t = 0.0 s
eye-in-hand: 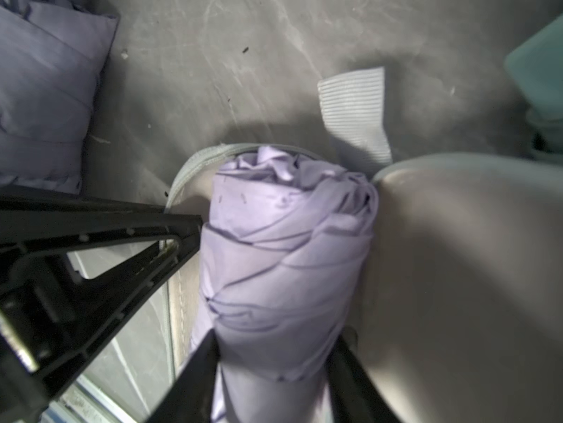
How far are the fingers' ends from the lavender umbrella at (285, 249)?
Approximately 4.4 cm
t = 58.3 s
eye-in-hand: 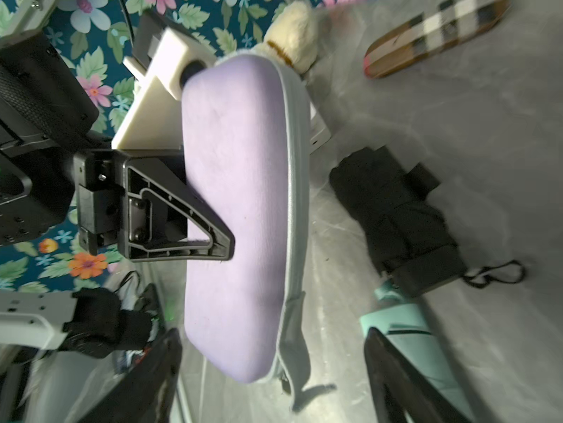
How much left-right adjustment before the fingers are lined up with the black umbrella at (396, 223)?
Right 12.4 cm
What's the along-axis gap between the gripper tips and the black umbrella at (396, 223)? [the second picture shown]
Approximately 13.5 cm
